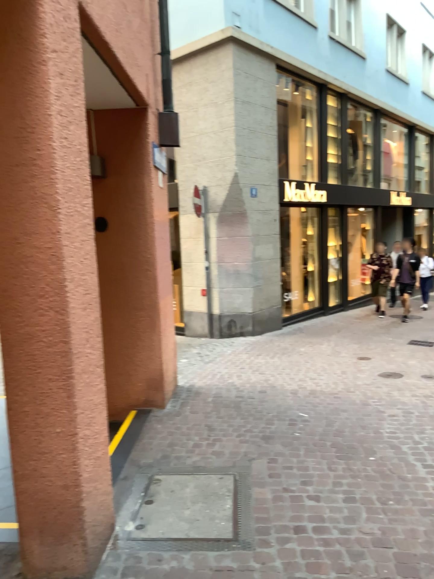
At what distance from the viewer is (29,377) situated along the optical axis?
2.01 meters

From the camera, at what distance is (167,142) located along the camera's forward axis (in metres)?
4.78

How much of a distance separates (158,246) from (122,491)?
2.32m

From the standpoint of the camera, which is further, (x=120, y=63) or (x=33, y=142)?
(x=120, y=63)

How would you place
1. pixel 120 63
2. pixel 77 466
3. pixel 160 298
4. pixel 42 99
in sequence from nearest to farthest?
1. pixel 42 99
2. pixel 77 466
3. pixel 120 63
4. pixel 160 298

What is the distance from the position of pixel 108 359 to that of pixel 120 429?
2.61ft

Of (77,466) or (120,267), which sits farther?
(120,267)

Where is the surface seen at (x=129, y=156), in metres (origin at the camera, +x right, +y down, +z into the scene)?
(-0.77, -1.13, 4.27)

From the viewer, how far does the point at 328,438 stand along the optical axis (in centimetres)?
369

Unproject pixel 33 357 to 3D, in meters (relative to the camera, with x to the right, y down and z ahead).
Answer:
(-0.75, 0.31, 1.99)

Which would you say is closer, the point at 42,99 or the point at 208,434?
the point at 42,99

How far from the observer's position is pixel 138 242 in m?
4.45

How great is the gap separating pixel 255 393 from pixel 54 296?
3.26m

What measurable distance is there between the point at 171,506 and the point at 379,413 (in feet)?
7.41

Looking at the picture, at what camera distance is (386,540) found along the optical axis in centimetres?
236

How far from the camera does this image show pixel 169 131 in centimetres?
478

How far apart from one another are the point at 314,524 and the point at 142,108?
11.2ft

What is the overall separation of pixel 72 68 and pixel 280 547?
234 centimetres

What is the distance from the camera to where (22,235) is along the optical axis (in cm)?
193

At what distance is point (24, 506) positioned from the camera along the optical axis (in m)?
2.07

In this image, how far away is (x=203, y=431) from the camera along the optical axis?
3.88m

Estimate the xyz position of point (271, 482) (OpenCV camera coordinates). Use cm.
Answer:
(34, 124, 301)

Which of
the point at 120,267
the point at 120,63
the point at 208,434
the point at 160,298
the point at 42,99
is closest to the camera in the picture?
the point at 42,99
